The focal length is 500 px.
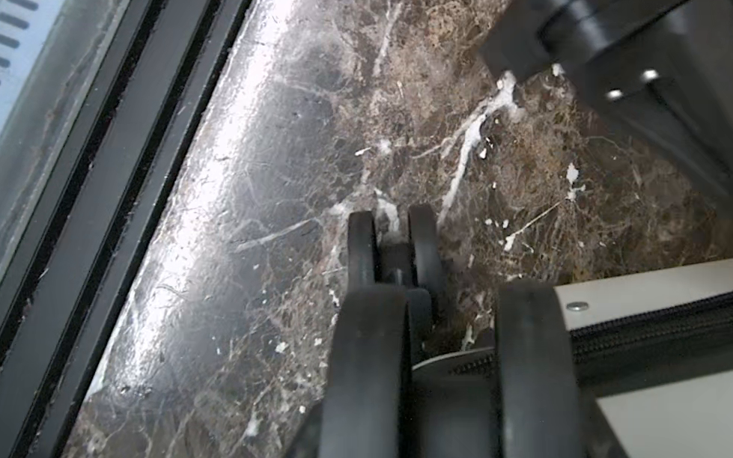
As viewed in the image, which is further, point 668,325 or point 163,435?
point 163,435

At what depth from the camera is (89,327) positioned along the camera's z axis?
31.1 centimetres

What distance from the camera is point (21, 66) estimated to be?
0.306 meters

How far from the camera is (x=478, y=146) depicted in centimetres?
29.8

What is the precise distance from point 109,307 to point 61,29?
14.8cm

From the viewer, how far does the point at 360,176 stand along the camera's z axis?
0.990ft

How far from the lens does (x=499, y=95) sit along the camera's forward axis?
0.296 m

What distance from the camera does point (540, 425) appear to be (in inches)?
2.89

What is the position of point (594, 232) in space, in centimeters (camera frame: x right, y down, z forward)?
(14.2, 0.2, 29.7)

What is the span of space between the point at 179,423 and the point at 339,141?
0.542 ft

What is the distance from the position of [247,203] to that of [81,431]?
0.136m

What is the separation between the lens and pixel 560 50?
13.3cm

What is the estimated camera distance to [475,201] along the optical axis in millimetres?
299

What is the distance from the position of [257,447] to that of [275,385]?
0.031 m

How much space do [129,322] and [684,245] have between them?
32.7cm

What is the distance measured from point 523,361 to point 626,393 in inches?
3.36

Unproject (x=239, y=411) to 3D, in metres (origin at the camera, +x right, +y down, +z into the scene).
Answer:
(-0.065, 0.089, 0.309)

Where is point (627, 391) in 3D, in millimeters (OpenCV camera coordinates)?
(75, 43, 142)

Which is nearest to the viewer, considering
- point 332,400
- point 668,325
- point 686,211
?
point 332,400

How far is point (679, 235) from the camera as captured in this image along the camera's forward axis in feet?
0.966

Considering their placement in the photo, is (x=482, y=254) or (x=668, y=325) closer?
(x=668, y=325)

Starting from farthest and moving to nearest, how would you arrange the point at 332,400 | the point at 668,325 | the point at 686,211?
the point at 686,211, the point at 668,325, the point at 332,400

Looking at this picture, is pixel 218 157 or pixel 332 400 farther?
pixel 218 157
